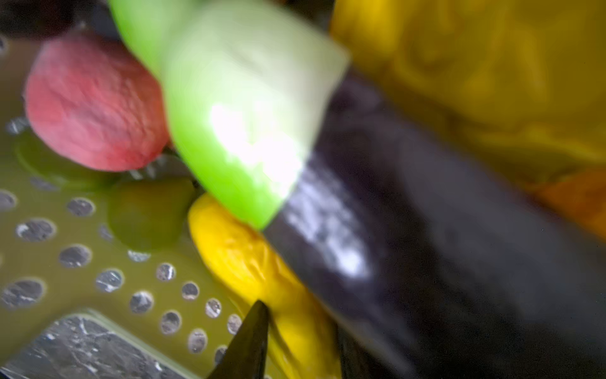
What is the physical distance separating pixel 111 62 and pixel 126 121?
0.016 m

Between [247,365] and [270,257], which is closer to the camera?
[247,365]

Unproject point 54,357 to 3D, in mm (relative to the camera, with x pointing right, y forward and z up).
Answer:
(-202, 173, -130)

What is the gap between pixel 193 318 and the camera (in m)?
0.119

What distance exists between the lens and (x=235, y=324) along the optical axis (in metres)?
0.125

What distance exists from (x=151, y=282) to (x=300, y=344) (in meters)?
0.088

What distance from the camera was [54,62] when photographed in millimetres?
61

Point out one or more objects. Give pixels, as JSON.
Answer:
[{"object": "aubergine", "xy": [377, 213]}]

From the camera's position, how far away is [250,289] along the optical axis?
8.1 centimetres

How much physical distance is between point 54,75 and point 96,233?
7.8 cm

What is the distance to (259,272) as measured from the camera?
81mm

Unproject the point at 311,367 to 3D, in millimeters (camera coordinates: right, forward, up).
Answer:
(3, 78, -62)

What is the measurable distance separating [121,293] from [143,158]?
75 mm

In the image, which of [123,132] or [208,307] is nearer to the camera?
[123,132]

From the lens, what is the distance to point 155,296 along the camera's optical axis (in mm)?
113

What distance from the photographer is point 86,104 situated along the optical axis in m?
0.062

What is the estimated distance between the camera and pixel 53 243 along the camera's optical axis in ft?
0.322

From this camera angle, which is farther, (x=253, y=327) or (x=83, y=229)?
(x=83, y=229)
